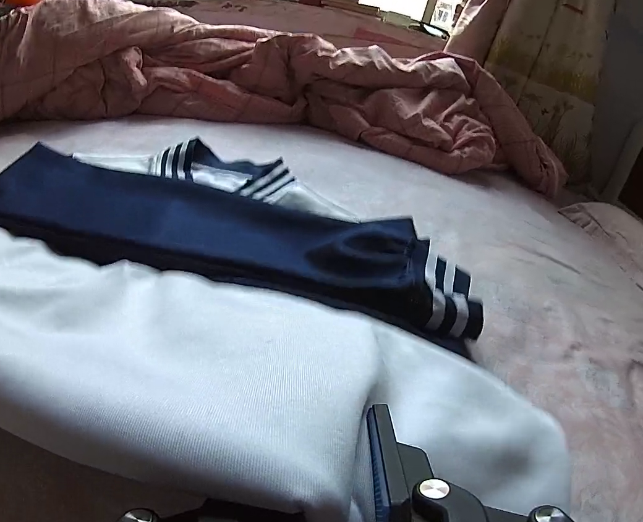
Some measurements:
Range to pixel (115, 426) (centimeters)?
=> 8
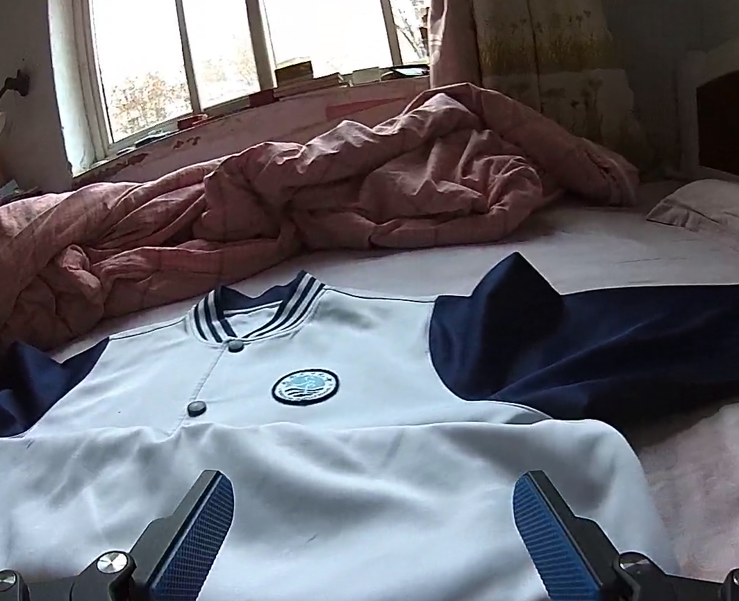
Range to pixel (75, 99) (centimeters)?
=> 129
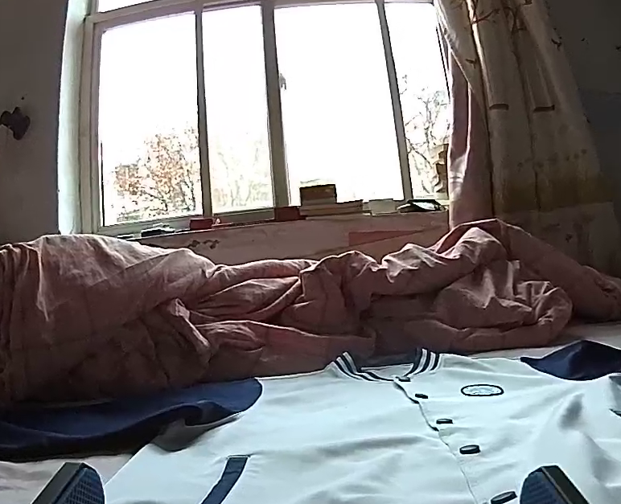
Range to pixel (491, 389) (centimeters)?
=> 63
